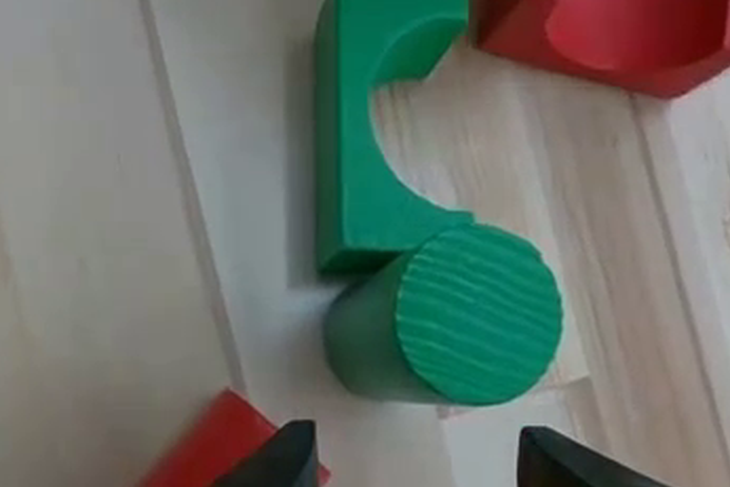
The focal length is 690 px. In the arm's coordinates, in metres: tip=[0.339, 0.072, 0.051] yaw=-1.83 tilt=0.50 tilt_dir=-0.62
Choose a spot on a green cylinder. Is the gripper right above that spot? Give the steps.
Green cylinder: pixel (446, 327)
Spot straight below the gripper: (363, 435)
Gap right in the image ≈ 0.002 m
Gap up in the image ≈ 0.019 m
Image right, in the arm's axes = (cos(yaw), sin(yaw)) = (cos(-1.83), sin(-1.83)) = (-0.256, -0.967)
Image up, in the arm's axes = (-sin(yaw), cos(yaw)) = (0.967, -0.256)
Move = gap right * image right + gap up * image up = 0.002 * (-0.256, -0.967) + 0.019 * (0.967, -0.256) = (0.018, -0.007) m
New position = tip + move = (0.339, 0.072) + (0.018, -0.007) = (0.357, 0.065) m
Distance to move = sqrt(0.018^2 + (-0.007)^2) = 0.019 m
Lined up (within 0.02 m)? 0.019 < 0.02, so yes
